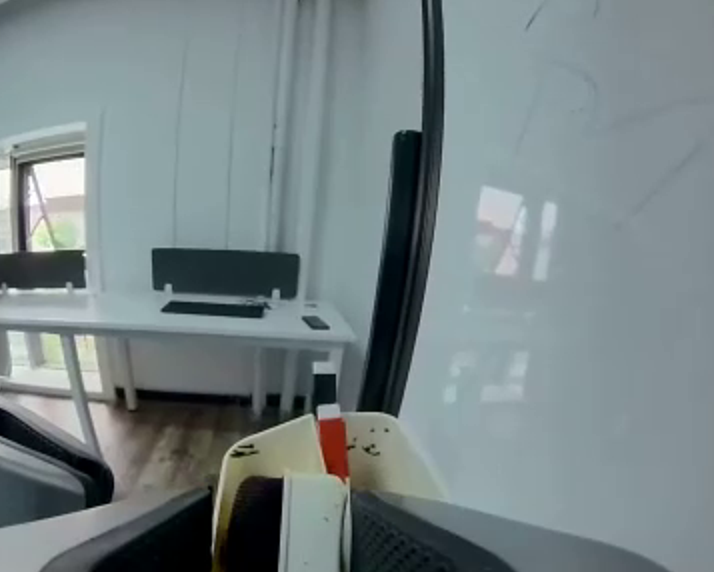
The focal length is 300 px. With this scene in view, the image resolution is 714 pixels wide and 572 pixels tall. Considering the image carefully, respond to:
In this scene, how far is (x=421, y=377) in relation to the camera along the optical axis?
0.154m

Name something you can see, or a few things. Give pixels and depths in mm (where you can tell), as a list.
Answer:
- red marker (335, 439): 124 mm
- eraser (293, 555)

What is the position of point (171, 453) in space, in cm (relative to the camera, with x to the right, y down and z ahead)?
(-92.7, 84.4, 118.5)

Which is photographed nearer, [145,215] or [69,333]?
[69,333]

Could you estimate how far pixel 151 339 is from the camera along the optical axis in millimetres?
945

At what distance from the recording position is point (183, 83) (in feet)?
4.584

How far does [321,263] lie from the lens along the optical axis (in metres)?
1.733

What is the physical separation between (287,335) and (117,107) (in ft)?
5.466

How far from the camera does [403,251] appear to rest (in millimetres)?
177

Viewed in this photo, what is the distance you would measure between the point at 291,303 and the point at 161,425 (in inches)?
41.80

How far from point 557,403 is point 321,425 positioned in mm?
93

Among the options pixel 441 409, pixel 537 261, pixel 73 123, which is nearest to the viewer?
pixel 537 261

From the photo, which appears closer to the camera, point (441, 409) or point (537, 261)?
point (537, 261)

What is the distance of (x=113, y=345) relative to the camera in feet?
4.671

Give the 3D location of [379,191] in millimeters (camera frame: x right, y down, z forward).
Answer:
(102, -414, 1340)

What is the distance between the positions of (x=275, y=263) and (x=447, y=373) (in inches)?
59.44

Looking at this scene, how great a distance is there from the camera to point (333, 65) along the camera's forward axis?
1600mm

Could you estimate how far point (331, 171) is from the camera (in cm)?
167.6
